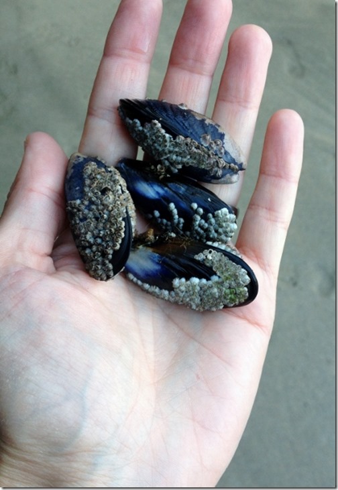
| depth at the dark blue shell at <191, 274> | 27.0 centimetres |
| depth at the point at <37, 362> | 23.9 centimetres |
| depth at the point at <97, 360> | 24.7 centimetres |
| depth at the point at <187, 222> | 28.2 centimetres |
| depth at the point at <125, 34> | 29.5 centimetres |
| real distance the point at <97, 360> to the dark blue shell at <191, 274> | 4.7 centimetres |
